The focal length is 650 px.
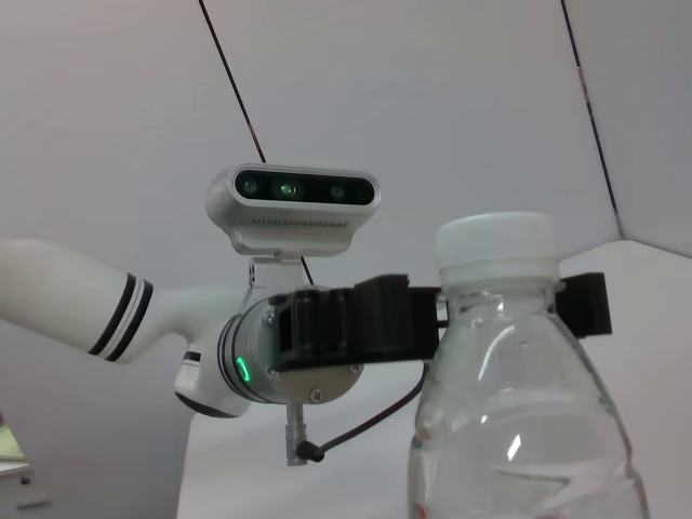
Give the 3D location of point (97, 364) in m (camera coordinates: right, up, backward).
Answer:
(-0.310, -0.126, -0.800)

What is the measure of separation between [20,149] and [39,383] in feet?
0.908

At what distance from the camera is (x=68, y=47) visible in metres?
0.717

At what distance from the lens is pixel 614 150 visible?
0.806 metres

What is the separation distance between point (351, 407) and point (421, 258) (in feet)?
0.775

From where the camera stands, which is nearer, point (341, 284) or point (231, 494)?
point (231, 494)

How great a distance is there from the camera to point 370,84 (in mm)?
781

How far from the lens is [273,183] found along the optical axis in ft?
1.099

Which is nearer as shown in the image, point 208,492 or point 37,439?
point 208,492

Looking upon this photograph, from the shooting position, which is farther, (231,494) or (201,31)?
(201,31)

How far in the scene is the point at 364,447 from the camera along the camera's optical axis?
61.3 centimetres

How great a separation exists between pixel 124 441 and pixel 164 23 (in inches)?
19.89

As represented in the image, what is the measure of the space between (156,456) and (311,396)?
1.976 feet

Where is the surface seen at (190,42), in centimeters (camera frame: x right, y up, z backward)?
(-18.1, 24.4, -73.6)

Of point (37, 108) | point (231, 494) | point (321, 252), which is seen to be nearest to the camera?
point (321, 252)

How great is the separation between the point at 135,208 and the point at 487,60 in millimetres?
453

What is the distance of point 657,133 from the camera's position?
0.709 metres

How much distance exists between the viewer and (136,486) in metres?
0.844

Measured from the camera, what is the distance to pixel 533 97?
814mm

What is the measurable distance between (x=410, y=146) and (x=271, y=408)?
1.167 feet

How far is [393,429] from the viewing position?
623 millimetres

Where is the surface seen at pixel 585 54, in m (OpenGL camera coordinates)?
(0.274, 0.244, -0.780)

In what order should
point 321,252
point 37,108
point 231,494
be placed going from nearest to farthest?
point 321,252 → point 231,494 → point 37,108
